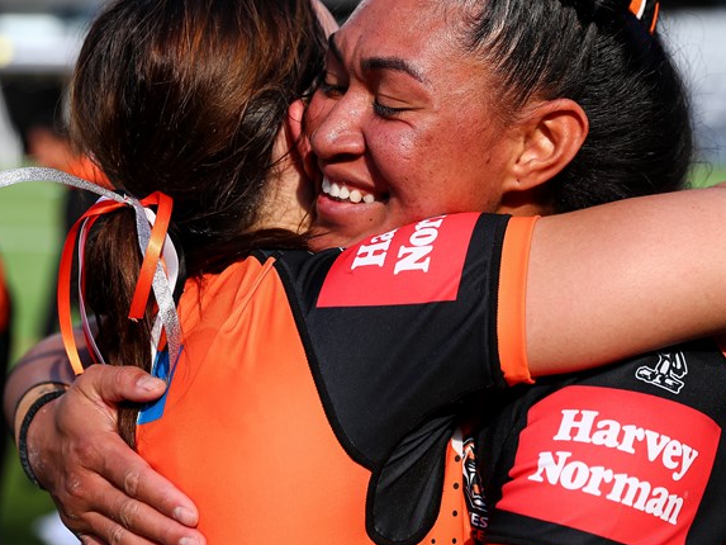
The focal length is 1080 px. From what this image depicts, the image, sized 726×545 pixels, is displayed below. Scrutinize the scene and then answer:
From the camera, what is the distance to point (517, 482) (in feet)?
4.28

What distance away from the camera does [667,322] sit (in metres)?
1.32

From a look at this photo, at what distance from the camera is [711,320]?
1.35 meters

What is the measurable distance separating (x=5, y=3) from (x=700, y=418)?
129 feet

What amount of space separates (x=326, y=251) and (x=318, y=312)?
0.51 ft

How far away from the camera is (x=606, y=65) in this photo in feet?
5.31

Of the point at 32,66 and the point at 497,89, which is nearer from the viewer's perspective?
the point at 497,89

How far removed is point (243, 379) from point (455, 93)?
1.75ft

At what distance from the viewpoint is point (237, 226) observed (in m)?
1.71

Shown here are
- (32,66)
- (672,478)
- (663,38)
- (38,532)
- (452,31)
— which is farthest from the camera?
(32,66)

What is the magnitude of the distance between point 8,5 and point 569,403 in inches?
1559

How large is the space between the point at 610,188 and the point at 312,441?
683 mm

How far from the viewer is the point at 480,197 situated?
166 cm

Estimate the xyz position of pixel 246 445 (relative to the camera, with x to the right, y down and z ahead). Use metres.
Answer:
(-0.14, 0.21, 1.33)

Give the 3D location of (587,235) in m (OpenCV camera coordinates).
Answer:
(0.28, -0.05, 1.35)

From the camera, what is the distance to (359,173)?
167 cm

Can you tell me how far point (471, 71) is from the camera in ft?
5.12

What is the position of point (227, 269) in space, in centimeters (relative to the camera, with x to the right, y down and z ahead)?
(-19, 0, 153)

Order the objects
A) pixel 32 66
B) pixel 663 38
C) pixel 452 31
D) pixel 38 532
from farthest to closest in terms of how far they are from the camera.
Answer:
1. pixel 32 66
2. pixel 38 532
3. pixel 663 38
4. pixel 452 31

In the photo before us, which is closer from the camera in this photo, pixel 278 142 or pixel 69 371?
pixel 278 142

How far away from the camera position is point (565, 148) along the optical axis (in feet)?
5.24

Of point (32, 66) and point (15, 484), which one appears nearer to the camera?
point (15, 484)

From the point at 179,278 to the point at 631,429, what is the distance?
670 millimetres
